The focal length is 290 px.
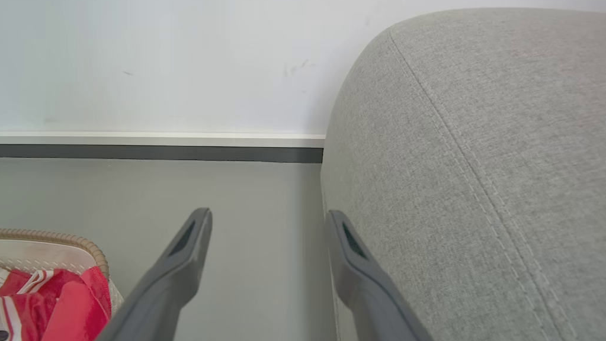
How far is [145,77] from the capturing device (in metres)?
0.484

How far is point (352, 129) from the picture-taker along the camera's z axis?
28.5 cm

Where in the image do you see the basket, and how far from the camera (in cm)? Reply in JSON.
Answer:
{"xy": [19, 235], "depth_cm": 28.2}

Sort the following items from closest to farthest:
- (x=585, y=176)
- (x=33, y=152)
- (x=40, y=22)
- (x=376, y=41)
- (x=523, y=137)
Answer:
(x=585, y=176)
(x=523, y=137)
(x=376, y=41)
(x=40, y=22)
(x=33, y=152)

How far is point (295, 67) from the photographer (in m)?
0.493

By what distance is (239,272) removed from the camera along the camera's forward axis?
438 millimetres

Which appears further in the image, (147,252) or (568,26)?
(147,252)

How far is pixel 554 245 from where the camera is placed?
126mm

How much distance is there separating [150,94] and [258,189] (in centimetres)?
26.3

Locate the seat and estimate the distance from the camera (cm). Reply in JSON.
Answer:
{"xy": [486, 170], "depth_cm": 16.2}

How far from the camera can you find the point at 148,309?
2.43 inches

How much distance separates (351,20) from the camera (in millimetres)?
451

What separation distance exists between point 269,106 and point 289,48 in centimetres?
10.8

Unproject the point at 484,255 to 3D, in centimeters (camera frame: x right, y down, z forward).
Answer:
(8.4, 4.0, 13.8)

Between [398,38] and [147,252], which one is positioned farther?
[147,252]

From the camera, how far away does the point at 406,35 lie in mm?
287

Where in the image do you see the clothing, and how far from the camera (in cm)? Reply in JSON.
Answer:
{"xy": [54, 312], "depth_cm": 21.4}

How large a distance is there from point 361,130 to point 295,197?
31.3cm

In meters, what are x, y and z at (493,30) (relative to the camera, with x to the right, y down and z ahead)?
(0.151, -0.111, 0.251)

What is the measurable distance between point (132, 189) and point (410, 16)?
55.7cm
